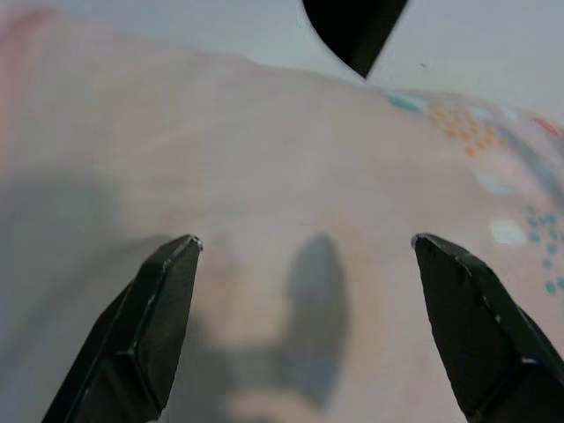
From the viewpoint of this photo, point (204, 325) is 0.129 m away.
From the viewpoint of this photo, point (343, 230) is 0.168 m away.
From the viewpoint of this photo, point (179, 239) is 0.105 m away.
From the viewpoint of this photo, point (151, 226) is 0.145 m away.
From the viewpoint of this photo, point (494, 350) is 0.071 m away.
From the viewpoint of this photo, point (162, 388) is 0.078 m away.
